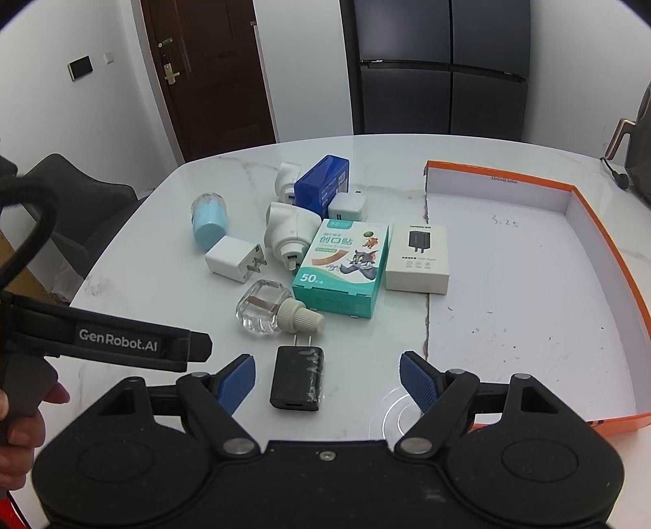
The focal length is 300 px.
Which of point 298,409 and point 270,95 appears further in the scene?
point 270,95

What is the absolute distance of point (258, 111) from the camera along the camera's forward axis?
1.93 meters

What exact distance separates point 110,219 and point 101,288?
3.328 feet

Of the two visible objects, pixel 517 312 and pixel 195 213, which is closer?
pixel 517 312

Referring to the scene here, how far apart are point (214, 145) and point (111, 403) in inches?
99.27

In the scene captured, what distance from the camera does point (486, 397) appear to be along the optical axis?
0.08 meters

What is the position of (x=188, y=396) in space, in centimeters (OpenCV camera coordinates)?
(-3.9, 3.1, 7.4)

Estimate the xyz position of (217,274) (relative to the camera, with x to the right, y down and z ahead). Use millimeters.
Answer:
(-121, -12, 321)

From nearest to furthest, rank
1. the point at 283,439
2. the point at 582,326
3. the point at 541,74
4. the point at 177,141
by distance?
1. the point at 283,439
2. the point at 582,326
3. the point at 541,74
4. the point at 177,141

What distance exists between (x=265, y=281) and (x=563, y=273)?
1.049ft

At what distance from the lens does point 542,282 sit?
0.851 feet

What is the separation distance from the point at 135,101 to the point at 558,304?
249.0cm

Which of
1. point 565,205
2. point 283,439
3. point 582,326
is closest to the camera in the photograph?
point 283,439

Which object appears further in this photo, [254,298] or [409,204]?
[409,204]

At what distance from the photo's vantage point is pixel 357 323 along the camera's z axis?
25.9cm

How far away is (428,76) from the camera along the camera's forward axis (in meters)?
1.02

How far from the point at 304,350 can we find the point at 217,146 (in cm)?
241.3

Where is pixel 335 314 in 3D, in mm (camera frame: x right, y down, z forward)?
(7, 26, 268)

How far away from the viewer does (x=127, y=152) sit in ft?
5.24

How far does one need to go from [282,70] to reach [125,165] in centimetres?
131.1

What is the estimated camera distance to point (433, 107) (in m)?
1.13

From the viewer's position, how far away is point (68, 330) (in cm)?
7.9

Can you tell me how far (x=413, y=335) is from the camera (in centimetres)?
24.4
